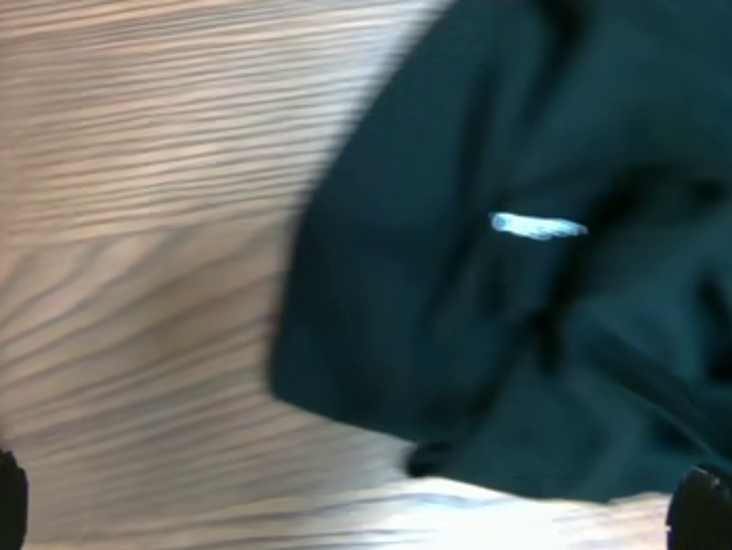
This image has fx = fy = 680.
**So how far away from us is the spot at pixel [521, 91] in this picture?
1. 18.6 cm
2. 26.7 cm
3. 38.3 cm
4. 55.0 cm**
2.

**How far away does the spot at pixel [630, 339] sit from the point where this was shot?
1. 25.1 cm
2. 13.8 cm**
1.

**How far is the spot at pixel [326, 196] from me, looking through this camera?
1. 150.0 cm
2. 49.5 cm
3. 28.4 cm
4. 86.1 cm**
3.

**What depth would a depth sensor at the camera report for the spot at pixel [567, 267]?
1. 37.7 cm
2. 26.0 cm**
2.

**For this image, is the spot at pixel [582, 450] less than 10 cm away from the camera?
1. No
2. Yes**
1.

